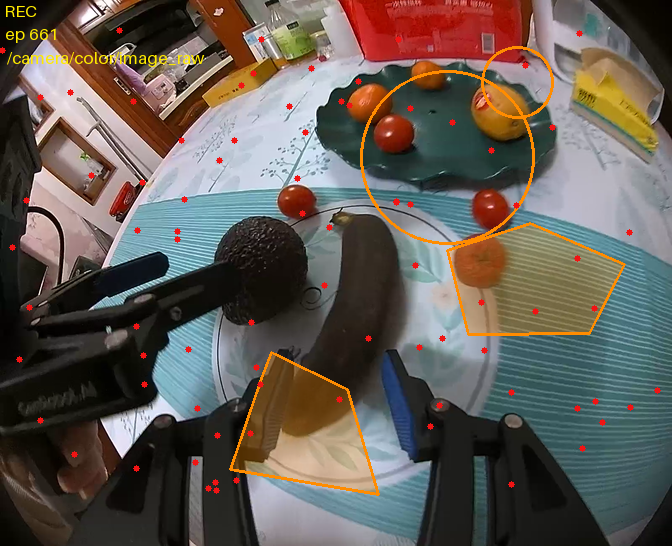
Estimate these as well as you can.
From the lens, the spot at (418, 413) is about 7.3 centimeters away.
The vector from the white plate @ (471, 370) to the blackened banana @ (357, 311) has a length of 7.3 centimeters.
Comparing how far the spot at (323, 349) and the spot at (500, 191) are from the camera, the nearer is the spot at (323, 349).
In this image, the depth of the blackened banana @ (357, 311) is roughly 12.6 centimeters.
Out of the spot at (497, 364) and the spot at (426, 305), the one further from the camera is the spot at (426, 305).
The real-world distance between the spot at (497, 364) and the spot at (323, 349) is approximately 9.7 centimeters.
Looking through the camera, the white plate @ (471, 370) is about 12.4 centimeters away.
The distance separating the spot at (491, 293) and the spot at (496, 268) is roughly 2.3 centimeters.
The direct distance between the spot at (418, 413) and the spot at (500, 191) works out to 17.1 centimeters.
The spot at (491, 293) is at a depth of 13.5 centimeters.
